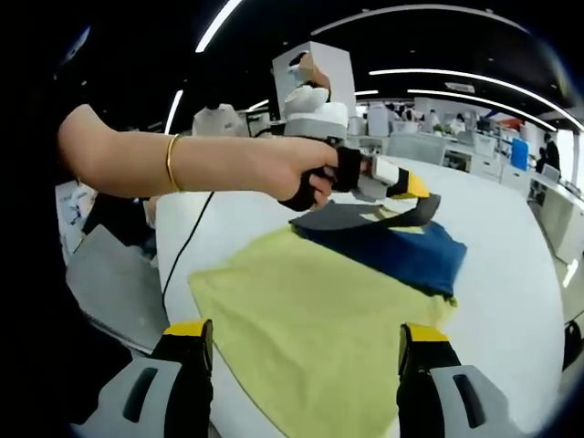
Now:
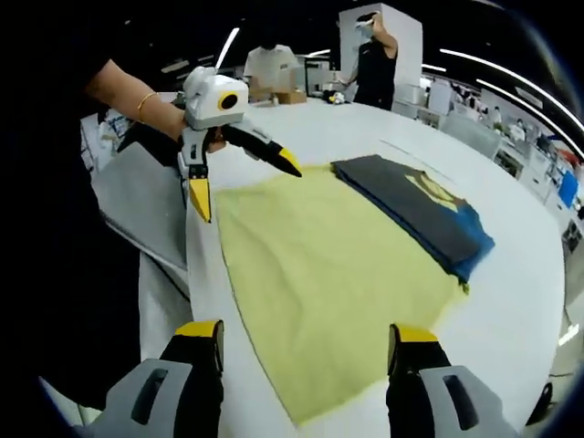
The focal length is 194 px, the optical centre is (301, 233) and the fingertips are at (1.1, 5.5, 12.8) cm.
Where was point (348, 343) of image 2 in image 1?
[355, 390]
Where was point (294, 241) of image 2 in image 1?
[275, 311]
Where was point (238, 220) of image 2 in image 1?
[217, 301]
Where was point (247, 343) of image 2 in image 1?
[262, 417]
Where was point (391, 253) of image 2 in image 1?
[371, 296]
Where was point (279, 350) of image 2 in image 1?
[293, 414]
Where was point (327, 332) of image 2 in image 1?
[332, 386]
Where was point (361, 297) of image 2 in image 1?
[354, 345]
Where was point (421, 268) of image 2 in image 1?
[402, 300]
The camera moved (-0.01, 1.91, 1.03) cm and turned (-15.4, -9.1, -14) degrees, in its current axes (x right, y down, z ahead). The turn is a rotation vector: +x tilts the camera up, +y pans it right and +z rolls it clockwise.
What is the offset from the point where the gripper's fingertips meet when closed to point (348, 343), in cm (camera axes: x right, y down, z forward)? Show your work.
Same point in image 1: (355, 390)
Lens distortion: too large to triangulate
Depth by eye: about 15.6 cm
Right of the camera: about 4.3 cm
Down from the camera: about 10.2 cm
From the fingertips = (right, down, depth) - fingertips = (4.3, 10.2, 15.6) - (1.1, 5.5, 12.8) = (3.2, 4.7, 2.8) cm
Would closing now pinch that exact spot? no
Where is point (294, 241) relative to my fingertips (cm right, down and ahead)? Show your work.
Same point in image 1: (275, 311)
Lens distortion: too large to triangulate
Depth by eye: about 24.9 cm
Right of the camera = (x - centre x) * depth / focal length = (294 - 301) * 24.9 / 194 = -0.9 cm
Down from the camera = (y - centre y) * depth / focal length = (241 - 233) * 24.9 / 194 = 1.0 cm
From the fingertips = (right, down, depth) - fingertips = (-0.9, 1.0, 24.9) - (1.1, 5.5, 12.8) = (-2.0, -4.5, 12.1) cm
Would closing now pinch that exact spot? no
